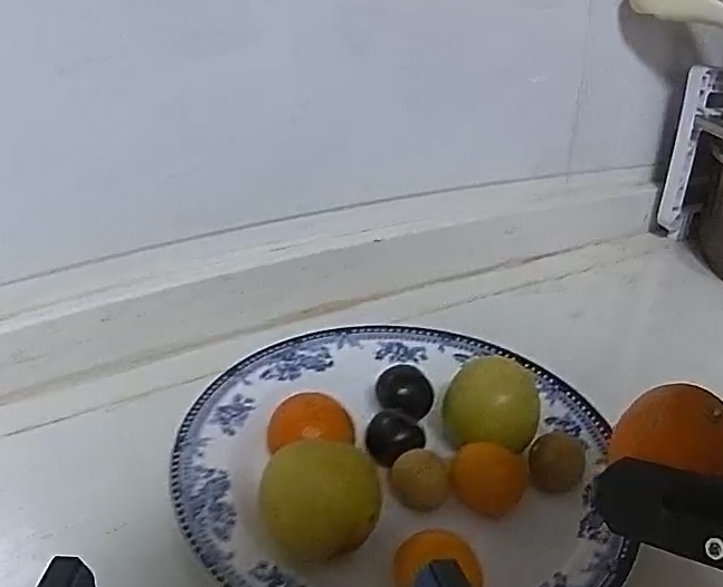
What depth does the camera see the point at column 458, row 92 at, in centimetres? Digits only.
43.3
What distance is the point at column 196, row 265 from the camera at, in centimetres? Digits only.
37.8
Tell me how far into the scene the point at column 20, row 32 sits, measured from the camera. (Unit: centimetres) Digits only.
27.1
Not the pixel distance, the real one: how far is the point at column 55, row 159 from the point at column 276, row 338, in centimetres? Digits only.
16.7
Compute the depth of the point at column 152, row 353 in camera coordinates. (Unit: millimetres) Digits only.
371
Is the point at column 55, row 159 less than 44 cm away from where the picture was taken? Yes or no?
yes
